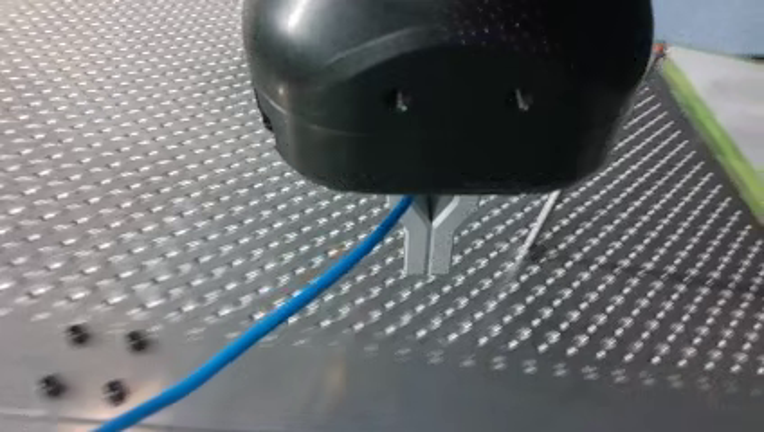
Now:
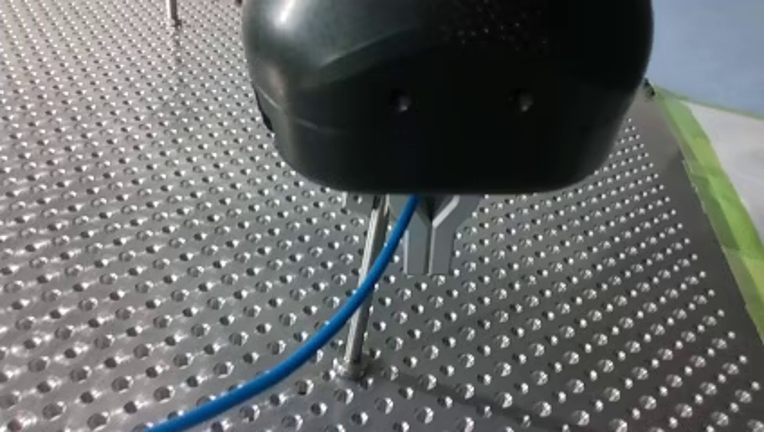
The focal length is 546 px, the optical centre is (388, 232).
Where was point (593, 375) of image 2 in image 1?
[669, 242]
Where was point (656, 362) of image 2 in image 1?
[702, 232]
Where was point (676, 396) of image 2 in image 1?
[719, 251]
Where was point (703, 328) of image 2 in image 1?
[720, 209]
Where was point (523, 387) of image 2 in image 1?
[633, 253]
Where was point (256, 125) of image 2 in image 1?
hidden
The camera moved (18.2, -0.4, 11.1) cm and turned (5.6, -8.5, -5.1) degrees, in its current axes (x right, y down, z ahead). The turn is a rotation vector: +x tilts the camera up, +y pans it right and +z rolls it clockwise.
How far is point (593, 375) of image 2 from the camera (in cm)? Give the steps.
Same point in image 1: (669, 242)
Lens distortion: small
With the camera's turn undone = (669, 242) rotated by (-5.6, 8.5, 5.1) degrees = (779, 331)
Shift in x = 779 − 593 = 186 px
Pixels from centre = 779 − 388 = 391 px
Depth = (focal length × move right − pixels from centre × move ahead) ÷ shift = (546 × 18.2 − 391 × 11.1) ÷ 186 = (9937.2 − 4340.1) ÷ 186 = 5597.1 ÷ 186 = 30.1 cm
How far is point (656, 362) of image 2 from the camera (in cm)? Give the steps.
Same point in image 1: (702, 232)
Lens distortion: small
With the camera's turn undone = (702, 232) rotated by (-5.6, 8.5, 5.1) degrees = (820, 324)
Shift in x = 820 − 656 = 164 px
Pixels from centre = 820 − 388 = 432 px
Depth = (focal length × move right − pixels from centre × move ahead) ÷ shift = (546 × 18.2 − 432 × 11.1) ÷ 164 = (9937.2 − 4795.2) ÷ 164 = 5142 ÷ 164 = 31.4 cm
